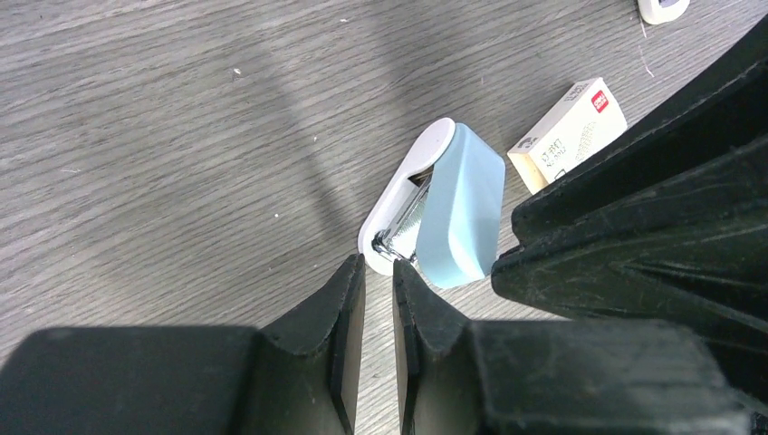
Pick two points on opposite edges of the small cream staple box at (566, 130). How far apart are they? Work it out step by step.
Physical size ≈ 5.7 cm
Edges: (514, 166), (614, 98)
Apparent size = sqrt((614 - 514)^2 + (166 - 98)^2) = 121 px
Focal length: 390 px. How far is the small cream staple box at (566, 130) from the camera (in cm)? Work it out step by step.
Distance = focal length * physical size / apparent size = 390 * 5.7 / 121 = 18.4 cm
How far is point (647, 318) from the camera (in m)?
0.096
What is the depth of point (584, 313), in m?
0.105
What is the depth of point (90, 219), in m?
0.126
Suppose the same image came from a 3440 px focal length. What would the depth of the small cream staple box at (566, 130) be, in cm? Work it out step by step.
Distance = focal length * physical size / apparent size = 3440 * 5.7 / 121 = 162.0 cm
